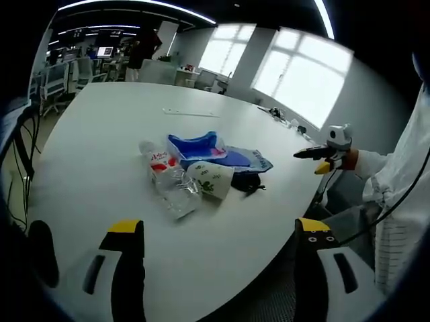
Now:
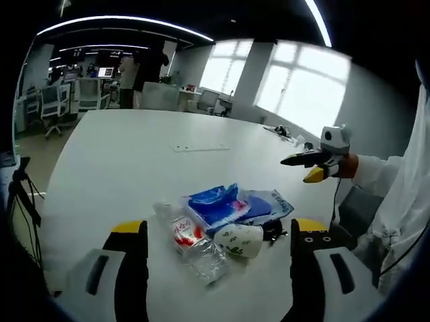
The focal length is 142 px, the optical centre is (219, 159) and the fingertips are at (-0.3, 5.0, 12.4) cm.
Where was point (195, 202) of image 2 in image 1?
[174, 138]
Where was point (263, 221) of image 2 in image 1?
[239, 170]
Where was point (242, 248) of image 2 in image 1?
[213, 183]
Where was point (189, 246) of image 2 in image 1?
[162, 171]
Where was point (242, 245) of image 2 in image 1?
[212, 180]
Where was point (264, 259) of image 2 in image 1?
[237, 207]
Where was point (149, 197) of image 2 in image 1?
[137, 143]
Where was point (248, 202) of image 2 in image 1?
[226, 151]
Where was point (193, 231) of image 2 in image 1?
[168, 159]
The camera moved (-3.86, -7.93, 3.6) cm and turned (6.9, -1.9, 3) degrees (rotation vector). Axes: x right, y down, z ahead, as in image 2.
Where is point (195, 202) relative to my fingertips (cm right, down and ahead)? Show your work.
In image 1: (174, 138)
Lens distortion: too large to triangulate
Depth: about 23.6 cm
Right of the camera: about -4.2 cm
Down from the camera: about 7.3 cm
Offset = (right, down, depth) - fingertips = (-4.2, 7.3, 23.6) - (-0.3, 5.0, 12.4) = (-3.9, 2.3, 11.2) cm
If I closed now, would that point be between the fingertips? no
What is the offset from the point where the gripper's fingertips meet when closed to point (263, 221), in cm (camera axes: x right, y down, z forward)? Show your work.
In image 1: (239, 170)
Lens distortion: too large to triangulate
Depth: about 29.7 cm
Right of the camera: about 10.1 cm
Down from the camera: about 14.2 cm
Offset = (right, down, depth) - fingertips = (10.1, 14.2, 29.7) - (-0.3, 5.0, 12.4) = (10.4, 9.2, 17.3) cm
If I closed now, would that point be between the fingertips? no
